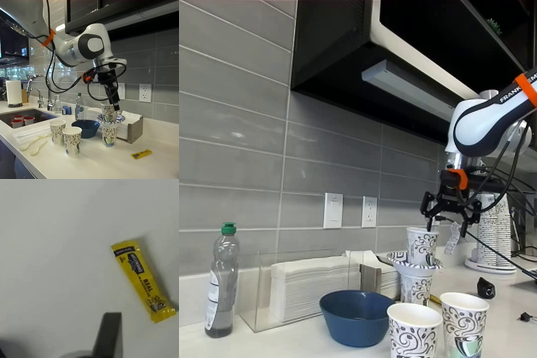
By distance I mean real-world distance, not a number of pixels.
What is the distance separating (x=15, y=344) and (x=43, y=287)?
8.9 centimetres

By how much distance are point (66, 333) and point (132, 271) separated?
0.115 m

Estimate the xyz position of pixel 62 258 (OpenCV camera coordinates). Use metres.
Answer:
(-0.025, -0.009, 0.399)

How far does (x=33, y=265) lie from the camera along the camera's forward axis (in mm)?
404

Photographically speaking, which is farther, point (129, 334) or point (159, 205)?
point (129, 334)

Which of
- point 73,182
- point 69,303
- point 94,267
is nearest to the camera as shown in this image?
point 73,182

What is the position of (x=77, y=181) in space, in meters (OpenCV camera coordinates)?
(-0.010, -0.076, 0.353)

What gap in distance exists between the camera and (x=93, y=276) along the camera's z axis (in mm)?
410

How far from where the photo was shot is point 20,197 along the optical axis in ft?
1.195

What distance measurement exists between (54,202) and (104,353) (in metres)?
0.256

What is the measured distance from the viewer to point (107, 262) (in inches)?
15.74

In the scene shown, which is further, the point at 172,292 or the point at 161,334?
the point at 161,334

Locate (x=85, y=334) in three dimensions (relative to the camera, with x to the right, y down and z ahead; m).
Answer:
(-0.004, 0.076, 0.456)

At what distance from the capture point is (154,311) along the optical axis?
1.396ft

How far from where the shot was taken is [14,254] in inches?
15.68

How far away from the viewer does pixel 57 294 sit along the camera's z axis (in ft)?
1.391

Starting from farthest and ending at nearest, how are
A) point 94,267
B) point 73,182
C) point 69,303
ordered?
point 69,303 → point 94,267 → point 73,182

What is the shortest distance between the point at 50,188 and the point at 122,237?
3.19 inches

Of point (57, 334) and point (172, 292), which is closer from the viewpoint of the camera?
point (172, 292)

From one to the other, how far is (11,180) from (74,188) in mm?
54

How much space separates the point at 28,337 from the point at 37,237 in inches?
5.18

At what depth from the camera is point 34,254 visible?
398 millimetres

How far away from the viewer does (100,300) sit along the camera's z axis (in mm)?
428
